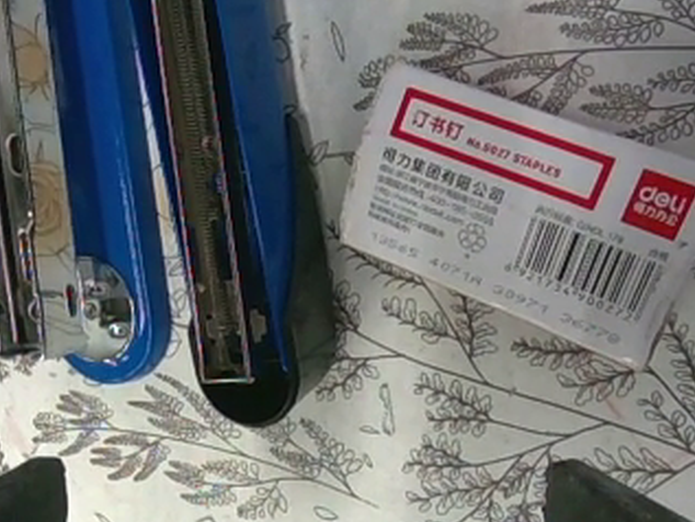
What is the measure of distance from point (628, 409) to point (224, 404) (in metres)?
0.087

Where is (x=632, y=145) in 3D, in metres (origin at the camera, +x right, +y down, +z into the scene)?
(0.050, -0.020, 0.159)

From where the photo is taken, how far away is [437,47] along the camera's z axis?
18.8 cm

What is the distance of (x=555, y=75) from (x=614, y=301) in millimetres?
48

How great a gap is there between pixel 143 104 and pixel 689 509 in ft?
0.522

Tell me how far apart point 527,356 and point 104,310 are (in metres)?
0.105

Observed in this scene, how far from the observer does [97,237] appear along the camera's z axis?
0.214 m

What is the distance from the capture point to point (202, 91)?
0.593ft

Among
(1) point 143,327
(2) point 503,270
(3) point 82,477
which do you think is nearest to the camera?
(2) point 503,270

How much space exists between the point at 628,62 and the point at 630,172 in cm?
2.7

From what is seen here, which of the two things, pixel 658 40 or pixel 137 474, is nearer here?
pixel 658 40

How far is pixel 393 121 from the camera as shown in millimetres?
176

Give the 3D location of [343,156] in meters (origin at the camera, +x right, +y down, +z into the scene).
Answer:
(-0.001, -0.023, 0.200)

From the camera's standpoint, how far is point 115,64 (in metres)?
0.214

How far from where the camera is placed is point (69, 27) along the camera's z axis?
0.693 ft

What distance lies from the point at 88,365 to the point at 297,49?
99mm

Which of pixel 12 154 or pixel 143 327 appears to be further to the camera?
pixel 143 327

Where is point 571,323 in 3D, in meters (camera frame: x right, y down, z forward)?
(0.043, 0.012, 0.166)

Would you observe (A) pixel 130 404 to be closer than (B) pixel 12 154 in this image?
No

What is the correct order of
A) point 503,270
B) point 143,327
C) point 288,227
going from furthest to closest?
1. point 143,327
2. point 288,227
3. point 503,270

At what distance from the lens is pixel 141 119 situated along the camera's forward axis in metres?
0.219

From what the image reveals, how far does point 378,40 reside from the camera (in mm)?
193

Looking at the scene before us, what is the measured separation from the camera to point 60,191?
206 millimetres
